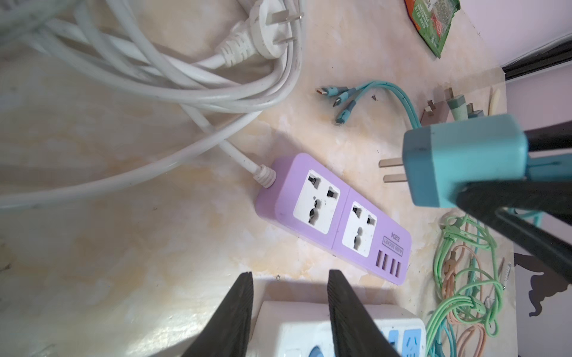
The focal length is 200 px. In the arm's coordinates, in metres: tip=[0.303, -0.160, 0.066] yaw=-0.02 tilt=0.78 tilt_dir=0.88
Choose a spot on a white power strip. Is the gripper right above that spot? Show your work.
White power strip: at (293, 327)
Going straight down, the gripper lands at: (245, 254)
Offset right in the image ~ 0.023 m
Offset up in the image ~ -0.040 m
Image right, in the arm's axes = (cos(yaw), sin(yaw)) = (cos(-0.02), sin(-0.02)) = (1.000, -0.020)
Image up, in the arm's axes = (-sin(yaw), cos(yaw)) = (0.020, 1.000)
Move = offset right * image right + offset up * image up = 0.023 * (1.000, -0.020) + (-0.040) * (0.020, 1.000) = (0.022, -0.040) m
Goal = tip + move = (0.303, -0.160) + (0.022, -0.040) = (0.325, -0.200) m
Length of the move = sqrt(0.022**2 + (-0.040)**2) = 0.046 m
Lined up (within 0.02 m)? 0.046 >= 0.02, so no
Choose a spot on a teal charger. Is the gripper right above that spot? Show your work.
Teal charger: at (455, 154)
Going straight down, the gripper lands at: (245, 254)
Offset right in the image ~ 0.063 m
Offset up in the image ~ 0.057 m
Image right, in the arm's axes = (cos(yaw), sin(yaw)) = (cos(-0.02), sin(-0.02)) = (1.000, -0.020)
Image up, in the arm's axes = (-sin(yaw), cos(yaw)) = (0.020, 1.000)
Move = offset right * image right + offset up * image up = 0.063 * (1.000, -0.020) + 0.057 * (0.020, 1.000) = (0.064, 0.056) m
Goal = tip + move = (0.303, -0.160) + (0.064, 0.056) = (0.367, -0.104) m
Length of the move = sqrt(0.064**2 + 0.056**2) = 0.085 m
Lined up (within 0.02 m)? 0.085 >= 0.02, so no
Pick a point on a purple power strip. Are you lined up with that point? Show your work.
Purple power strip: at (382, 253)
Going straight down, the gripper lands at: (245, 254)
Offset right in the image ~ 0.115 m
Offset up in the image ~ -0.009 m
Image right, in the arm's axes = (cos(yaw), sin(yaw)) = (cos(-0.02), sin(-0.02)) = (1.000, -0.020)
Image up, in the arm's axes = (-sin(yaw), cos(yaw)) = (0.020, 1.000)
Move = offset right * image right + offset up * image up = 0.115 * (1.000, -0.020) + (-0.009) * (0.020, 1.000) = (0.115, -0.011) m
Goal = tip + move = (0.303, -0.160) + (0.115, -0.011) = (0.418, -0.171) m
Length of the move = sqrt(0.115**2 + (-0.011)**2) = 0.116 m
Lined up (within 0.02 m)? 0.116 >= 0.02, so no
